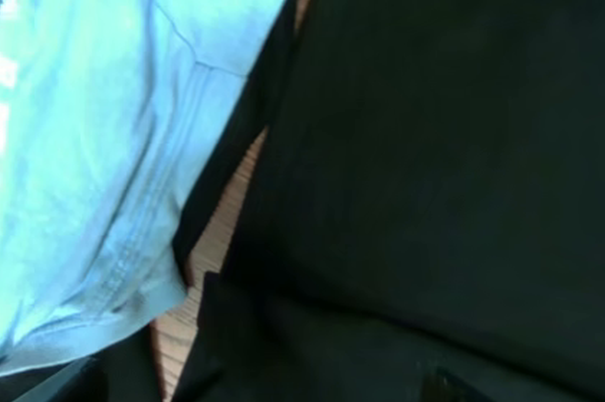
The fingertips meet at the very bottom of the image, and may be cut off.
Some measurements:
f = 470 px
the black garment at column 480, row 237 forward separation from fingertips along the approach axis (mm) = 135
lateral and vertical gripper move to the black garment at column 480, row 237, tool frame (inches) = 4.2 to the right, 1.5 down
